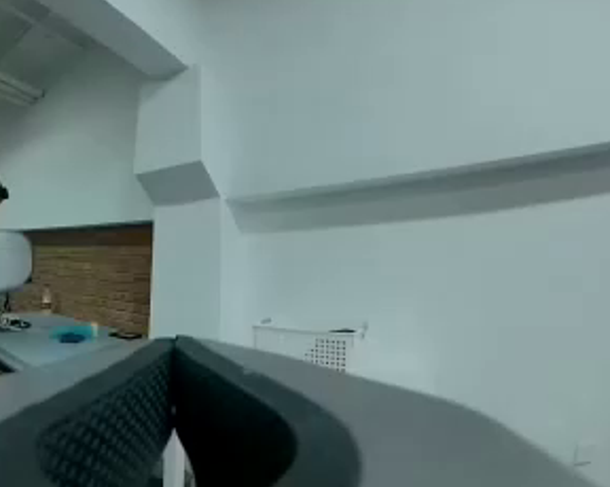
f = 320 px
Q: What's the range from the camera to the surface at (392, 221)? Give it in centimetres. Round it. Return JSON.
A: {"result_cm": 134}
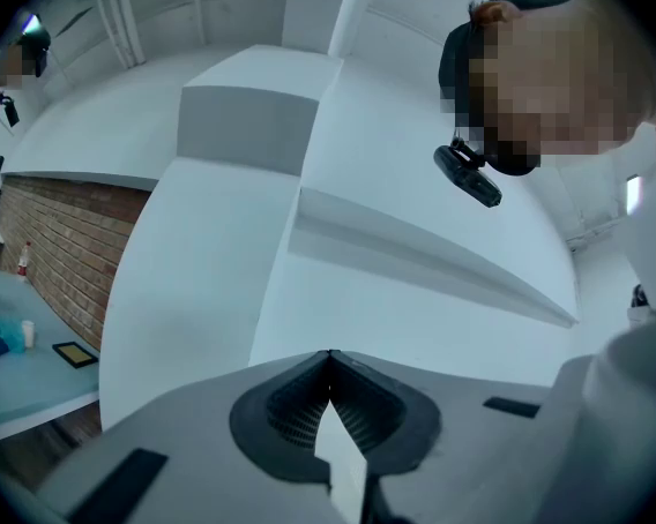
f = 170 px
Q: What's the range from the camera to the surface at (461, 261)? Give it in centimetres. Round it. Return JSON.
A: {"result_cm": 66}
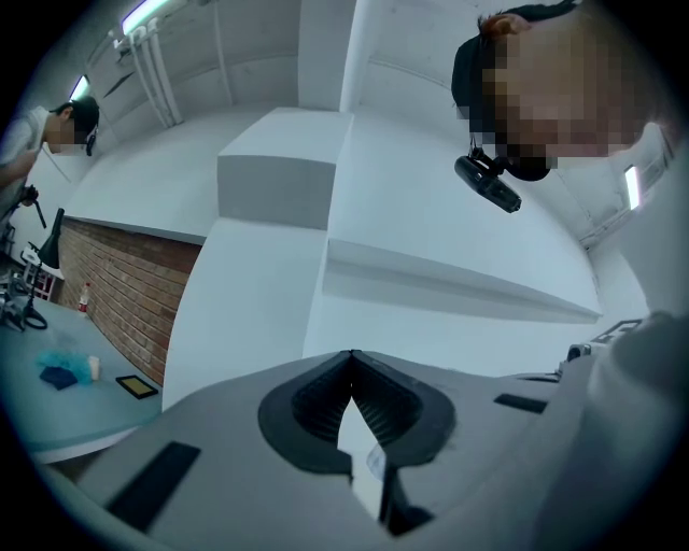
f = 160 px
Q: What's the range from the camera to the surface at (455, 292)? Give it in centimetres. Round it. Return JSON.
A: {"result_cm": 66}
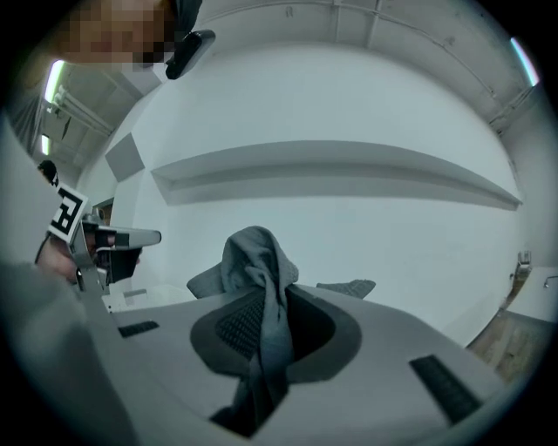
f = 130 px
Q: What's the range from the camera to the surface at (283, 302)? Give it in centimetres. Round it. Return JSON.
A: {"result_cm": 9}
